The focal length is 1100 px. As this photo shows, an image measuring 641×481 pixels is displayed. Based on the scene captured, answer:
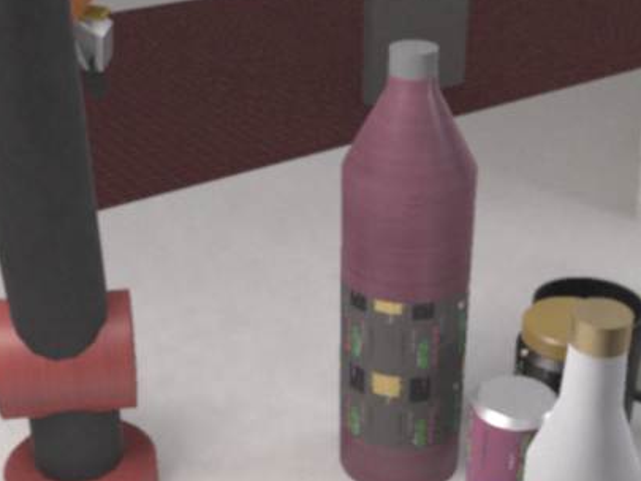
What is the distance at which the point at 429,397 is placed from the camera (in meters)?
0.739

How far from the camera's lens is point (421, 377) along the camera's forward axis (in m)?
0.730

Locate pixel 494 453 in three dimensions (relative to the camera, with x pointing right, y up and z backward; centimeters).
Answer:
(10.1, -12.4, -63.9)

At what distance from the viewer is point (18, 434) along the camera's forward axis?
33.02 inches

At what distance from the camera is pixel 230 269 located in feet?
3.523

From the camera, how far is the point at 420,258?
0.689 meters

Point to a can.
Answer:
[499,475]

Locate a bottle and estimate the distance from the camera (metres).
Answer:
(405,282), 0.696 metres

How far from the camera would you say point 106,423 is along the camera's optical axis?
0.725 m

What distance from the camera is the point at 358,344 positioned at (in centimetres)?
73.3

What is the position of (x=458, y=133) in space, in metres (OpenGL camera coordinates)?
(0.086, 0.067, -0.688)

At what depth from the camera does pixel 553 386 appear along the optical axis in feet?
2.321
